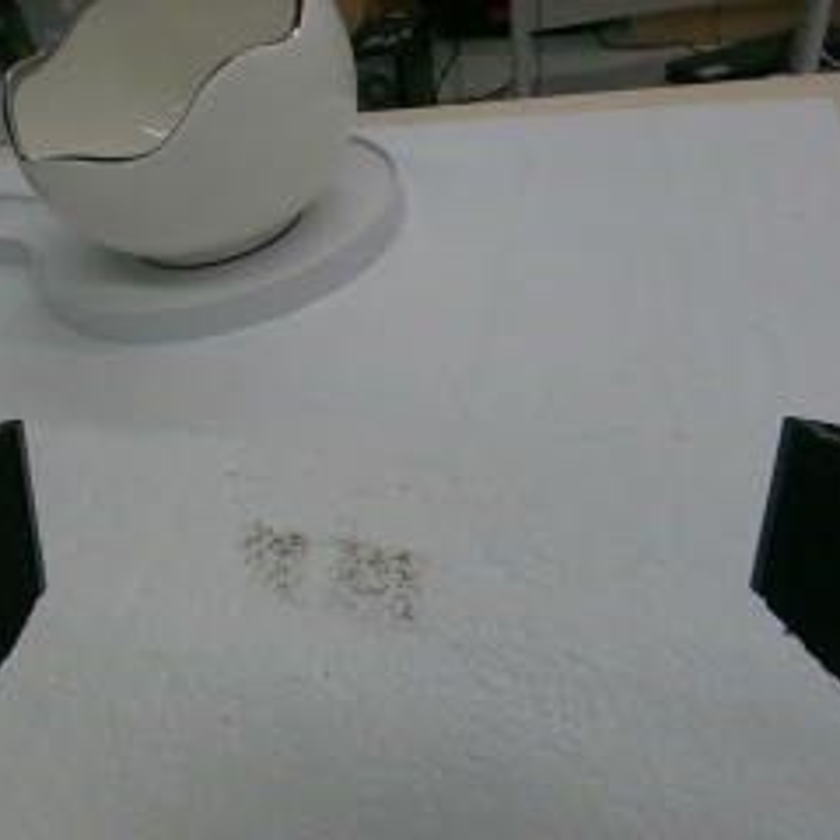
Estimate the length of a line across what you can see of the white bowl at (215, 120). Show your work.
True size ≈ 12.8 cm
Edges: (12, 133), (348, 133)
Size in the image = 348 − 12 = 336 px
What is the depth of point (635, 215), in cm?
29.4
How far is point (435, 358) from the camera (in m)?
0.250
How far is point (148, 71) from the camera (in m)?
0.333
